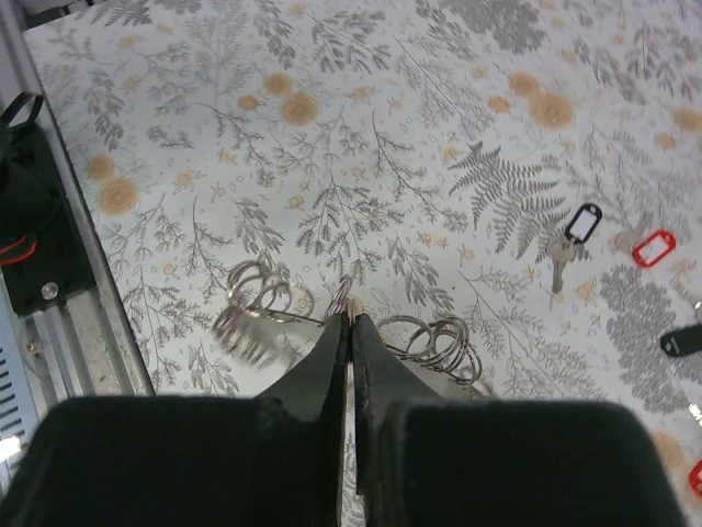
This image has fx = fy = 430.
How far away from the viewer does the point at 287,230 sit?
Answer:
16.1 inches or so.
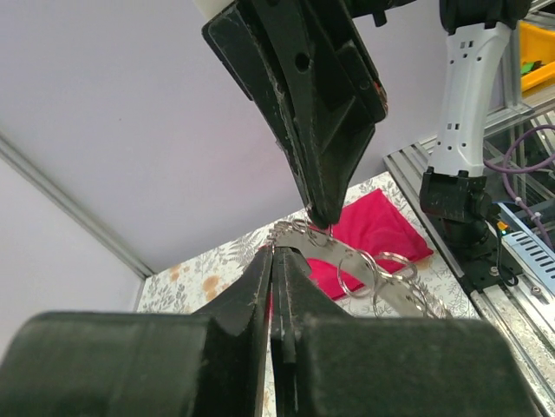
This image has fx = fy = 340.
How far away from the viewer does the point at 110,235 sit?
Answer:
35.4 inches or so.
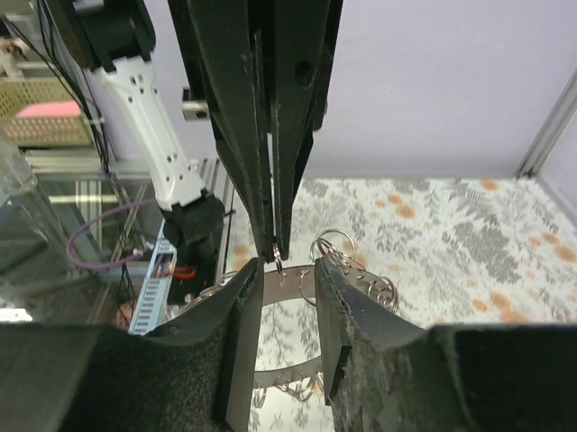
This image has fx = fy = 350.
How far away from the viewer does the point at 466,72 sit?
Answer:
28.1 inches or so.
